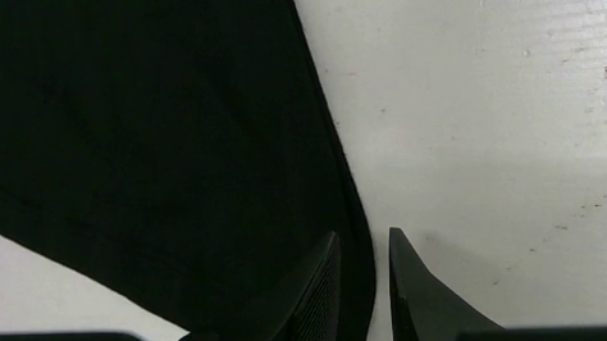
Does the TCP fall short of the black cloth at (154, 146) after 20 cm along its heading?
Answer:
no
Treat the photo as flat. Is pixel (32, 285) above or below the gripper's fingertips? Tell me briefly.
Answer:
In the photo, pixel (32, 285) is below the gripper's fingertips.
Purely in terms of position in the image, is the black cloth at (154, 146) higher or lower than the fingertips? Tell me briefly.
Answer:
The black cloth at (154, 146) is higher in the image.
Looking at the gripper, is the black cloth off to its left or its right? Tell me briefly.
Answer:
Left, I think.
